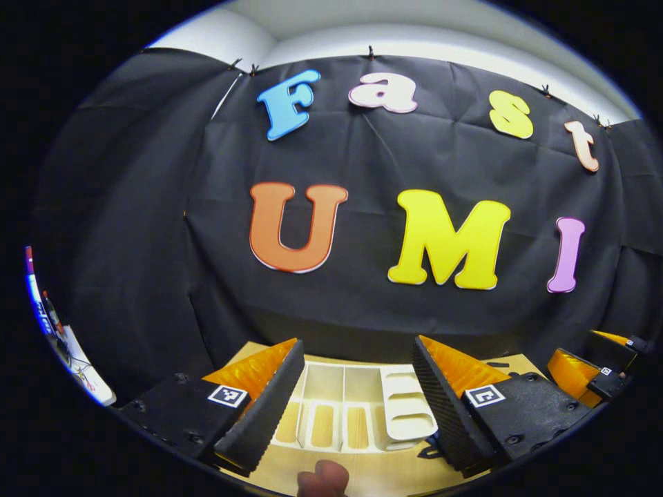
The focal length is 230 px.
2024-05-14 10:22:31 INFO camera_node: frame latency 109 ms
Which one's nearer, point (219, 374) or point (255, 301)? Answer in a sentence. Pretty sure it's point (219, 374).
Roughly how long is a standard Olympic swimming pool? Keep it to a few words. 50 metres
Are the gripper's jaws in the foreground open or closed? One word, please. Open
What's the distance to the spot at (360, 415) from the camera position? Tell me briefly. Maybe 372 mm.
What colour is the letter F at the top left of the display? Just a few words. Light blue
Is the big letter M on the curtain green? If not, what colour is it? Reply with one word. Yellow
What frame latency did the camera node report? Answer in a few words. 109 ms
